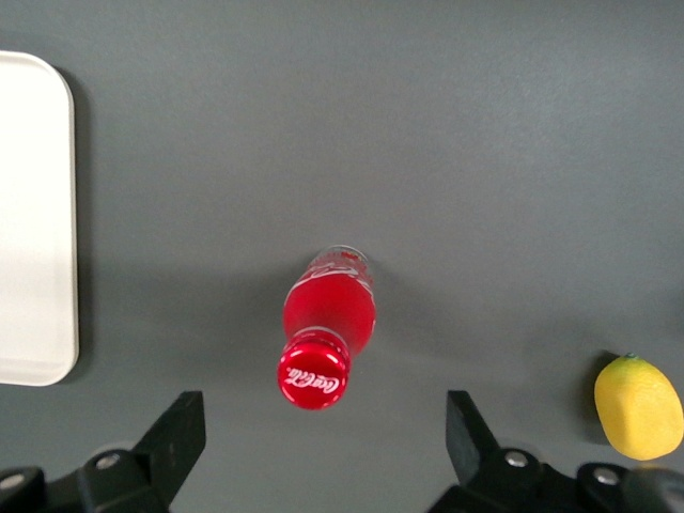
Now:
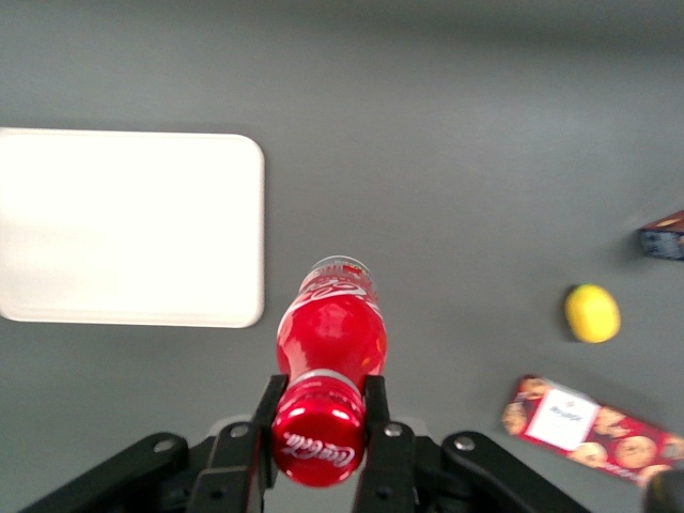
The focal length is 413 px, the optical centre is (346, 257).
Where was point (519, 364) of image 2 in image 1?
hidden
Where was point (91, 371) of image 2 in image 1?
out of view
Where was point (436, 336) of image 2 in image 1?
[370, 419]
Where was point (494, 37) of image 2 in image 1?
out of view
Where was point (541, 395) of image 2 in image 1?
out of view
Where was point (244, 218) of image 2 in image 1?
[45, 203]
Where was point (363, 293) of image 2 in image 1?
moved
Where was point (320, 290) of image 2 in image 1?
moved
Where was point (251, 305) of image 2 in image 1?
[63, 346]
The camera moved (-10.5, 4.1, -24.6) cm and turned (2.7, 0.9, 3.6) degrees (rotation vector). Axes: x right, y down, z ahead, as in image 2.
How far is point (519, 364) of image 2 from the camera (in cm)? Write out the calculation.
In image 1: hidden, so can't triangulate
Depth by eye ≈ 60.0 cm
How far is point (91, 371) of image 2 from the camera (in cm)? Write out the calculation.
In image 1: out of view, so can't triangulate
Depth by eye ≈ 59.4 cm
